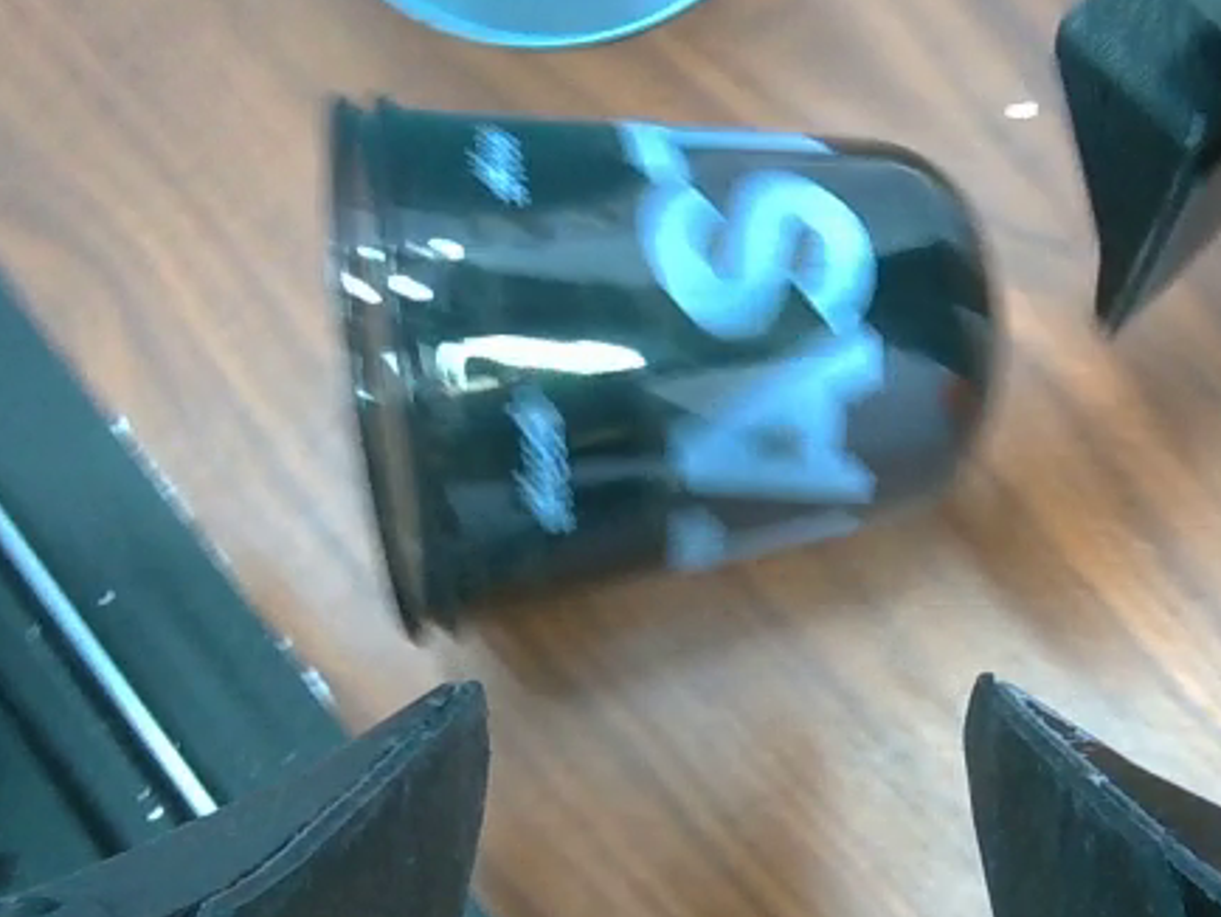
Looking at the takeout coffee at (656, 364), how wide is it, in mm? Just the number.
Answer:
66
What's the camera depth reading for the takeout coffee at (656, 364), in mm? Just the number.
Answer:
151
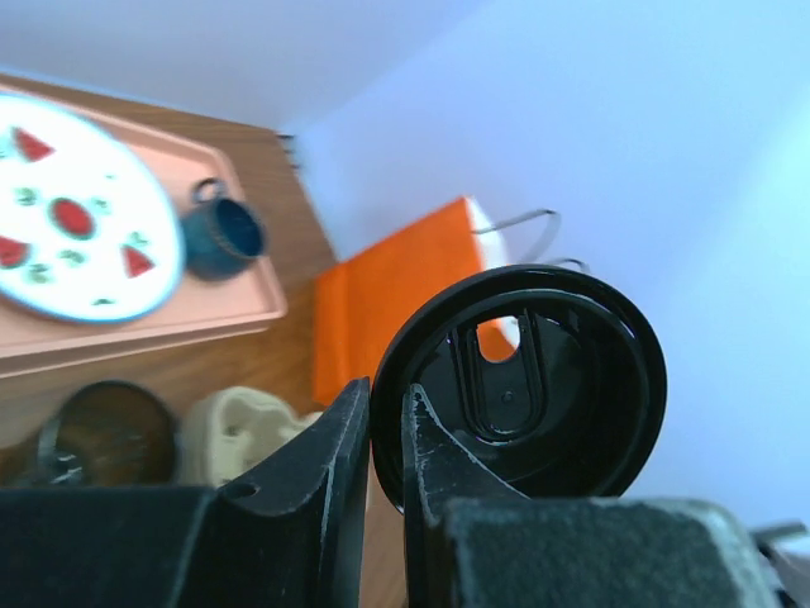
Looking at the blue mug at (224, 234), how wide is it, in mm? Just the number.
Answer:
88
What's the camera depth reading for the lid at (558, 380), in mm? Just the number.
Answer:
154
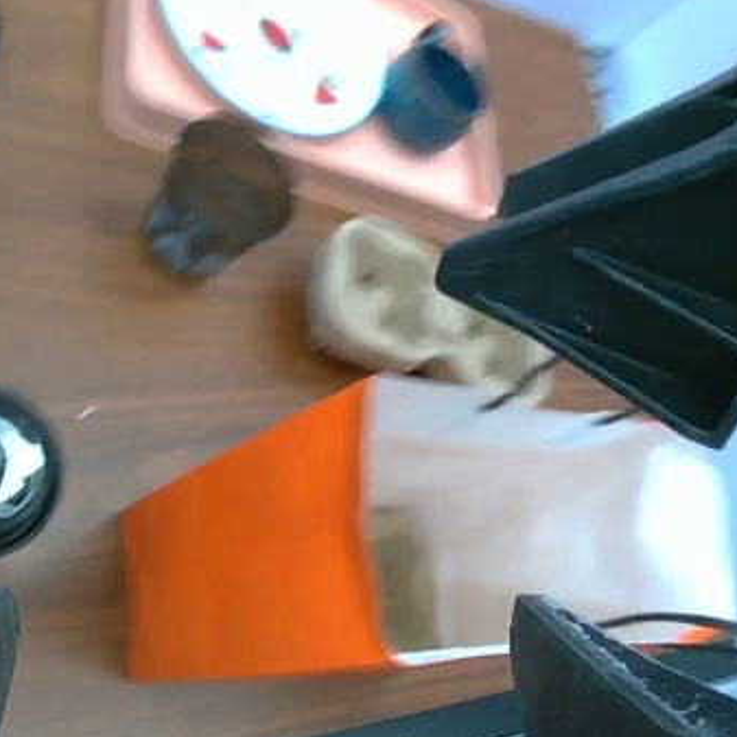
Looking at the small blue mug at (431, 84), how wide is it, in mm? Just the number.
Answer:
82
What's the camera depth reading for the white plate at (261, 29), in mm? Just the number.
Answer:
683
